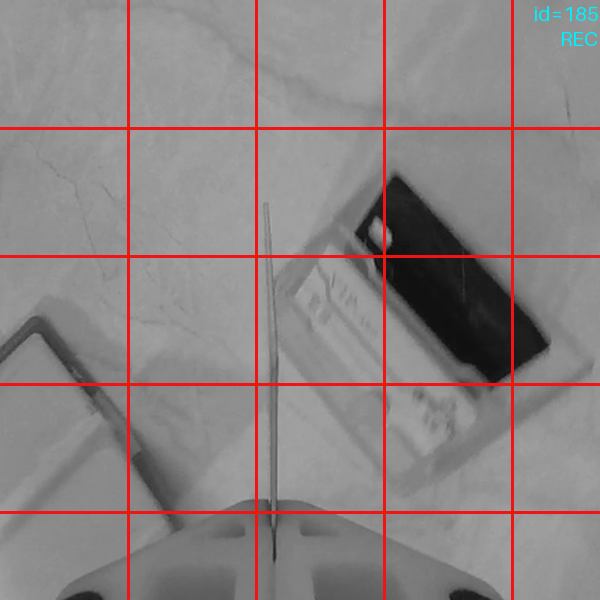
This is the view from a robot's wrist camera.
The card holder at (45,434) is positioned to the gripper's left.
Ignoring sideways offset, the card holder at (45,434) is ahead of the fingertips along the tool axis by 0.158 m.
